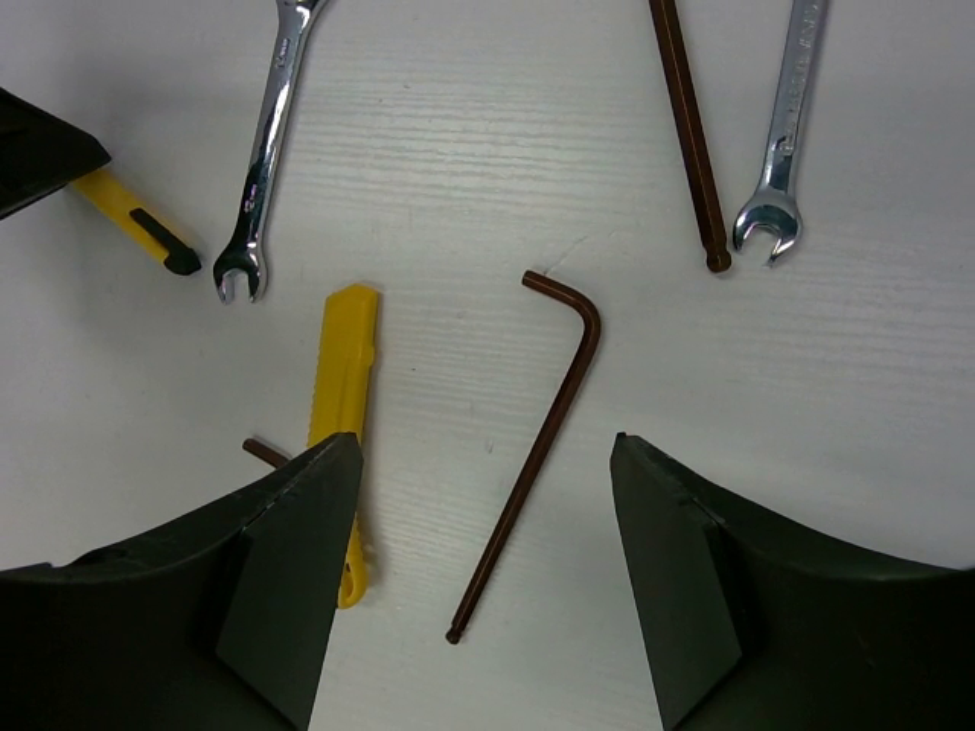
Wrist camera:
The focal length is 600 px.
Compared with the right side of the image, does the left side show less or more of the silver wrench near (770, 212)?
Less.
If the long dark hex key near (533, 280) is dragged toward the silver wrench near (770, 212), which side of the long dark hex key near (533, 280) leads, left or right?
Right.
